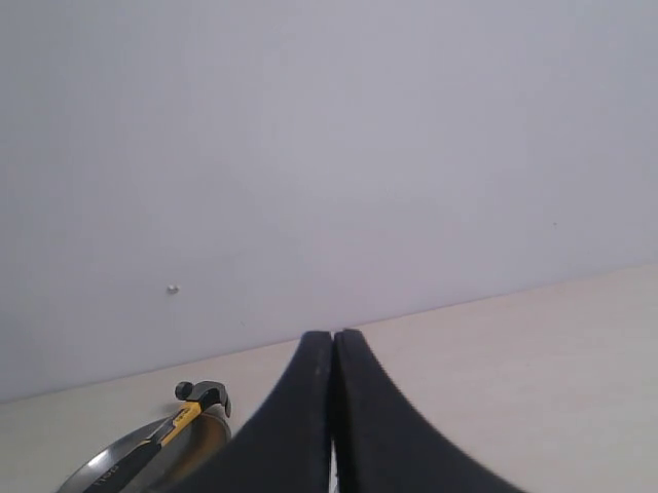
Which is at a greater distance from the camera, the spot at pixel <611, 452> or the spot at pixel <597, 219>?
The spot at pixel <597, 219>.

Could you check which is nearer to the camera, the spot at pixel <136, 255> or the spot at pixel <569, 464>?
The spot at pixel <569, 464>.

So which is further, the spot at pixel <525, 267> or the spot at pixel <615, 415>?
The spot at pixel <525, 267>.

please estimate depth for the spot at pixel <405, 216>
About 0.652 m.

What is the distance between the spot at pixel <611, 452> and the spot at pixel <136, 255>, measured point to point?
About 0.628 m.

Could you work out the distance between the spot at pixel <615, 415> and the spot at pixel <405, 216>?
About 0.319 m.

